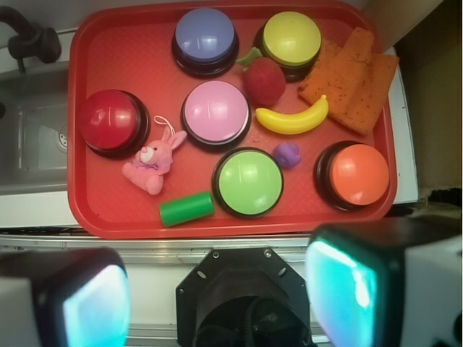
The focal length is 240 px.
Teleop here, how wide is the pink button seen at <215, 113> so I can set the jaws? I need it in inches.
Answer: about 3.1 in
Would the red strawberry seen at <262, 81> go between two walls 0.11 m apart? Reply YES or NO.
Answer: YES
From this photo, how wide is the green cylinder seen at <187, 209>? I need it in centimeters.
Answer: about 2.8 cm
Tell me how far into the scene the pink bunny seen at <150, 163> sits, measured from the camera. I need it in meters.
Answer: about 0.271 m
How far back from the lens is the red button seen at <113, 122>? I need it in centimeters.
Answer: about 27.1 cm
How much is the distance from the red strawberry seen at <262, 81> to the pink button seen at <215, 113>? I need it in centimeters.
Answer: about 6.6 cm
